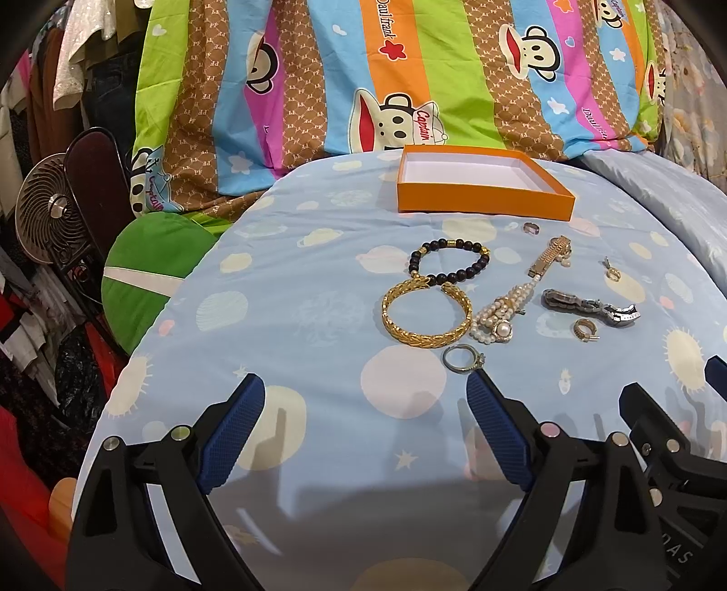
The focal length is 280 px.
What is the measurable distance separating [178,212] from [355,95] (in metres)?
0.453

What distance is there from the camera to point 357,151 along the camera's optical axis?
0.544 meters

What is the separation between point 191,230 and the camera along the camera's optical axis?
456 millimetres

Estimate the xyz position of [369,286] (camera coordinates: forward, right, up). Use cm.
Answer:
(20.9, 0.5, 0.7)

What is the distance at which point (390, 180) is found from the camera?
372 millimetres

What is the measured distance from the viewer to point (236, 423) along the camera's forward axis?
0.277 ft

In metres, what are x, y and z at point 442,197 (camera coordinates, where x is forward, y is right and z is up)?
(0.273, 0.083, 0.103)

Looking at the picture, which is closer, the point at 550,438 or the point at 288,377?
the point at 550,438

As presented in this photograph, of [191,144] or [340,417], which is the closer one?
[340,417]

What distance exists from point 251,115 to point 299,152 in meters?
0.171

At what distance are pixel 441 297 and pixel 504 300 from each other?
0.147 feet

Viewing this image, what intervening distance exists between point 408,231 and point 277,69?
2.133ft

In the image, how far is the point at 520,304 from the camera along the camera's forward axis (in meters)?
0.166

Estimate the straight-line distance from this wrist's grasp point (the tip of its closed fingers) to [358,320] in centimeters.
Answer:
5.7

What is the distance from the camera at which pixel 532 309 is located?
170mm

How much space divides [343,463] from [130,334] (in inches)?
19.44

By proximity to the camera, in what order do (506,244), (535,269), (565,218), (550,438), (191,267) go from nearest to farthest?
1. (550,438)
2. (535,269)
3. (506,244)
4. (565,218)
5. (191,267)

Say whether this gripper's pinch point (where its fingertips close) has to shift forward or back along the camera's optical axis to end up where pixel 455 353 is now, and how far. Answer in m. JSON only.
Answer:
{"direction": "forward", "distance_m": 0.025}

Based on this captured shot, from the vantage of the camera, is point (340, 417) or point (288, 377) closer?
point (340, 417)

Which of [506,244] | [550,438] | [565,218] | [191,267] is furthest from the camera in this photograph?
[191,267]

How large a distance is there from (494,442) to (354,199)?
30.9 cm

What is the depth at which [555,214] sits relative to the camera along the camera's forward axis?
0.252 meters

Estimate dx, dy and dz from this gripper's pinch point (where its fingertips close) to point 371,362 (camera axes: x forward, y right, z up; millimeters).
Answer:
(29, 5, -4)

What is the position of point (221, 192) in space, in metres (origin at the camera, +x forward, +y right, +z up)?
(0.537, -0.316, 0.229)

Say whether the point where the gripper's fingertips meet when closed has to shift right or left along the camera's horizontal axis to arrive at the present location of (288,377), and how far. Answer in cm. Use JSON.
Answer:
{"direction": "left", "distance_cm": 4.4}

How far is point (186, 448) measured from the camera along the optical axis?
61 mm

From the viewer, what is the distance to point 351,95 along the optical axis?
50.2 centimetres
